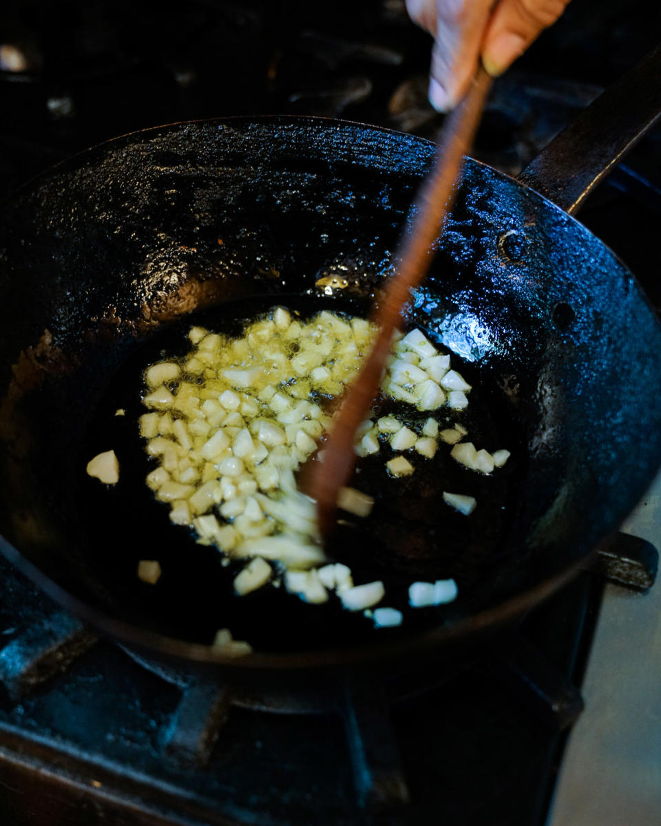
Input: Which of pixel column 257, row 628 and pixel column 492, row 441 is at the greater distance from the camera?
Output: Looks like pixel column 492, row 441.
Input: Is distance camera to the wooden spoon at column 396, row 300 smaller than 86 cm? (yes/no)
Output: Yes
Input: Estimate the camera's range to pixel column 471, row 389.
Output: About 47.2 cm from the camera.
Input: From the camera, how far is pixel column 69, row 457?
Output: Depth: 43.1 cm.
